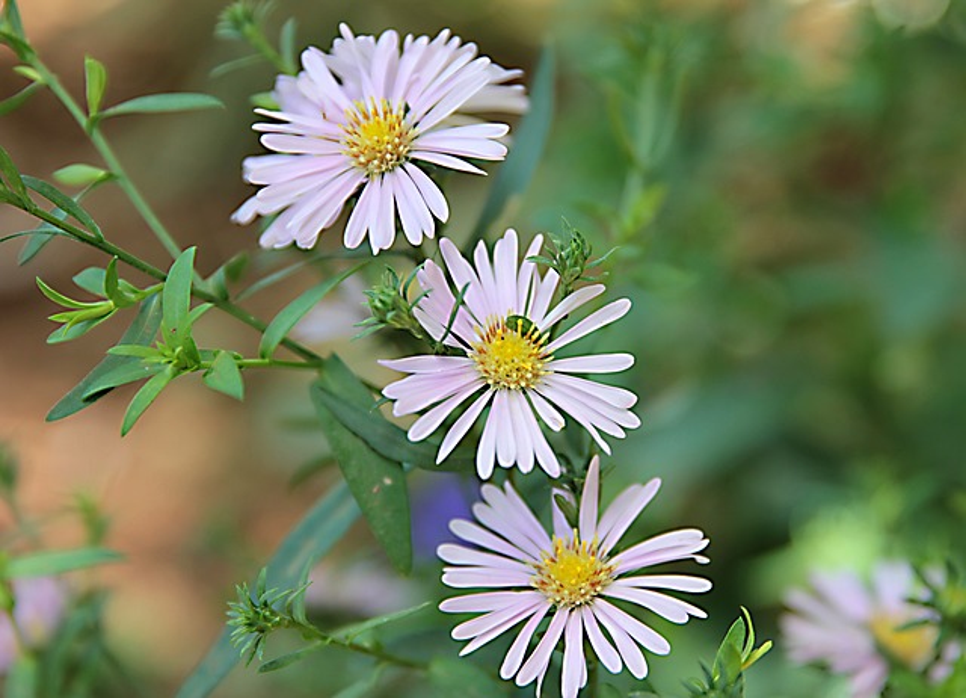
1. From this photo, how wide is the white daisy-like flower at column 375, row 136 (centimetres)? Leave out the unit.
3.1
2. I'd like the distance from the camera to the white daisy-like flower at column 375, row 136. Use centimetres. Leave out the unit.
17.4
